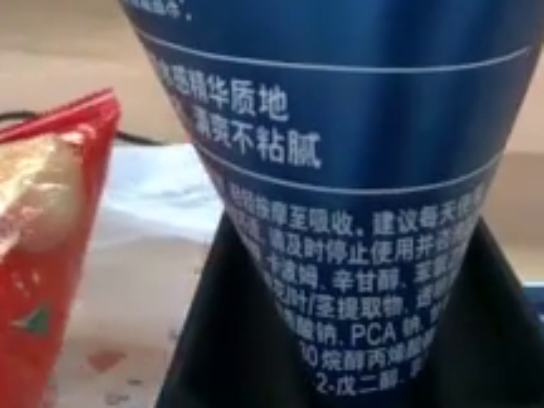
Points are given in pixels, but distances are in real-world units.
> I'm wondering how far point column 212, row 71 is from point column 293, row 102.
approx. 0.007 m
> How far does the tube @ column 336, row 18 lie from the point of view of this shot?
approx. 0.059 m
